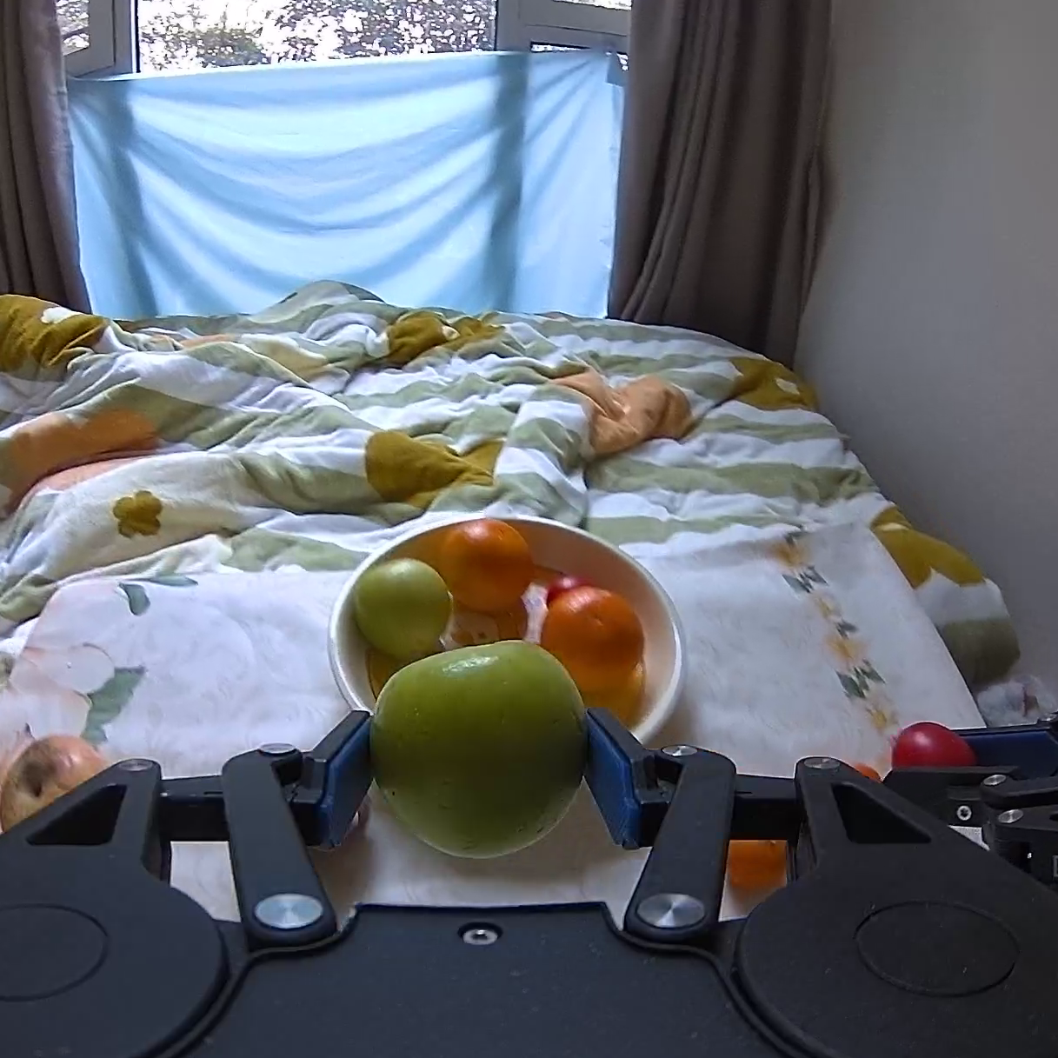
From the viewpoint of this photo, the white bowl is 423 mm away.
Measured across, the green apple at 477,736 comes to 44 mm.
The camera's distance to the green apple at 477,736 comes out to 120 mm.
